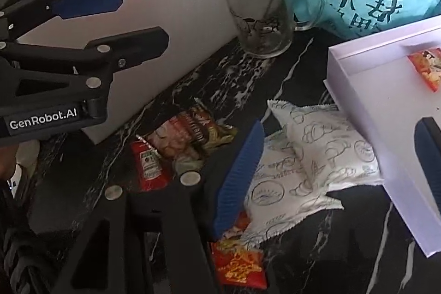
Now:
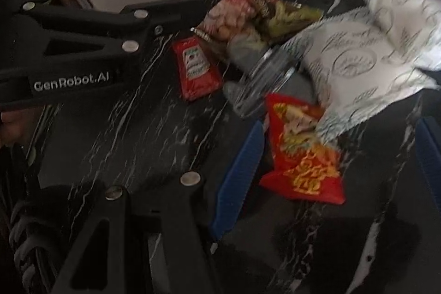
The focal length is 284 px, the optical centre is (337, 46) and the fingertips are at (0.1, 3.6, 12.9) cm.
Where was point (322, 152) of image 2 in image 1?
[246, 255]
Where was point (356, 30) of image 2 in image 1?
[272, 161]
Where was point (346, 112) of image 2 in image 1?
[262, 229]
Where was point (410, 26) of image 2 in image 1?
[317, 160]
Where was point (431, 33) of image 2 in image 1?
[329, 174]
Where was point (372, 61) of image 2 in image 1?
[281, 193]
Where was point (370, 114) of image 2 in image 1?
[282, 230]
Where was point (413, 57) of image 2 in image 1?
[317, 189]
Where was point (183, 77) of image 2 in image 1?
[141, 177]
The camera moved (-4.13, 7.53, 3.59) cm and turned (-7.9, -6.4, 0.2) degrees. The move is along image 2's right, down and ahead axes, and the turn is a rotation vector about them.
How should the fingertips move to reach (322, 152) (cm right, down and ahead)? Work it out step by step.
In image 1: (246, 255)
Lens distortion: too large to triangulate
Depth by eye: about 16.3 cm
Right of the camera: about -0.9 cm
Down from the camera: about 6.4 cm
Offset = (right, down, depth) - fingertips = (-0.9, 6.4, 16.3) - (0.1, 3.6, 12.9) = (-1.0, 2.8, 3.4) cm
Would the fingertips close on that exact spot? no
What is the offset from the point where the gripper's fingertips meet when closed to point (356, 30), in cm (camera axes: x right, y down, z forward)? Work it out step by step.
In image 1: (272, 161)
Lens distortion: too large to triangulate
Depth by eye: about 19.9 cm
Right of the camera = (x - centre x) * depth / focal length = (356 - 337) * 19.9 / 284 = 1.3 cm
Down from the camera = (y - centre y) * depth / focal length = (30 - 46) * 19.9 / 284 = -1.1 cm
Offset = (right, down, depth) - fingertips = (1.3, -1.1, 19.9) - (0.1, 3.6, 12.9) = (1.2, -4.7, 7.0) cm
Would the fingertips close on that exact spot? no
